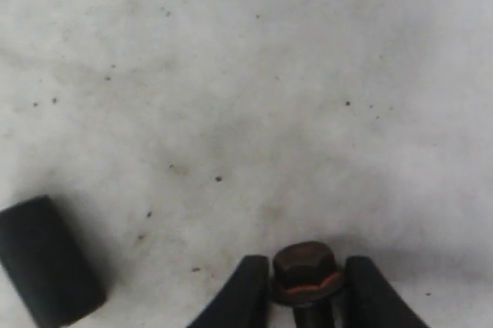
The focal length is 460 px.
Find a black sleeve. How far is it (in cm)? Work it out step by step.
Location: (49, 264)
Endpoints: (13, 206), (78, 319)
Size in pixels = sqrt((78 - 13)^2 + (319 - 206)^2) = 130 px
True size: about 3.4 cm
Depth = focal length * true size / size in pixels = 460 * 3.4 / 130 = 12.0 cm
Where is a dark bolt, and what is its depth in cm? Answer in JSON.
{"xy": [307, 275], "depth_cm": 10.9}
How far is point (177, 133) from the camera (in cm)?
12.9
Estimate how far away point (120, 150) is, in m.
0.130
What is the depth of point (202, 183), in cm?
13.0
